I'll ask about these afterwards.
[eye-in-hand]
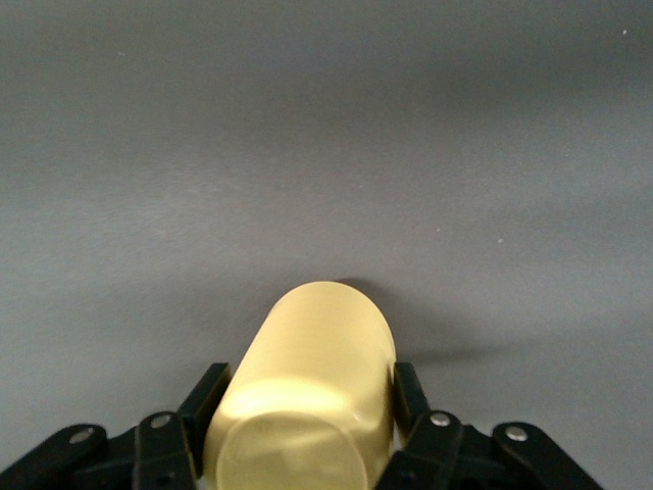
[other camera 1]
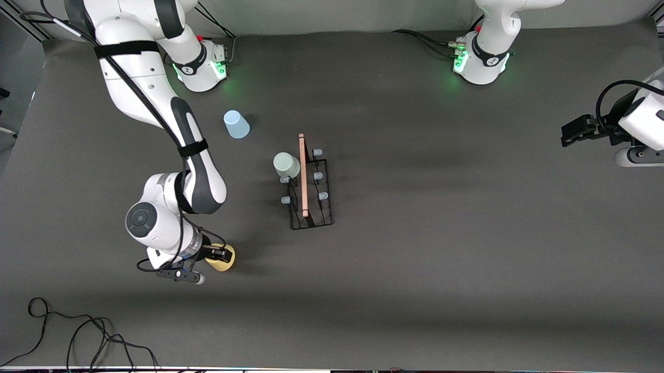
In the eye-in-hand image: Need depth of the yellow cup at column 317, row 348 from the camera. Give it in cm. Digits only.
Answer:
13
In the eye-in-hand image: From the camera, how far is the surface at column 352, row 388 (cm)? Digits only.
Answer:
12
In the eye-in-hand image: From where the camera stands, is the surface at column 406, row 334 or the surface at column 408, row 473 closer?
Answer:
surface at column 408, row 473
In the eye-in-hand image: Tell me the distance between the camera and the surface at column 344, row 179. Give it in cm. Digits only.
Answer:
20
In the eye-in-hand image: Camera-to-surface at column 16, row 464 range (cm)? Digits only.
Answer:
10
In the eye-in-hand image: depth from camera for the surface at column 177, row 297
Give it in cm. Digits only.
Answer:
21
